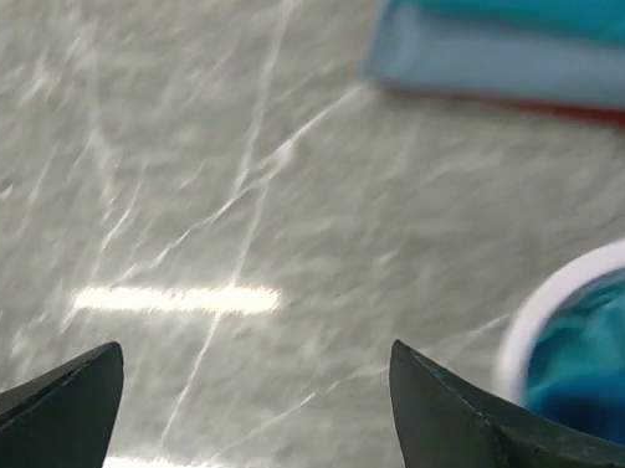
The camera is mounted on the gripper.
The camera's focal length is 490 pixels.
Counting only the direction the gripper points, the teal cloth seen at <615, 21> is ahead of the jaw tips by 185 millimetres.
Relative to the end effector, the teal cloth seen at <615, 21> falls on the right.
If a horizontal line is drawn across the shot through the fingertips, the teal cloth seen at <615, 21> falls above it.
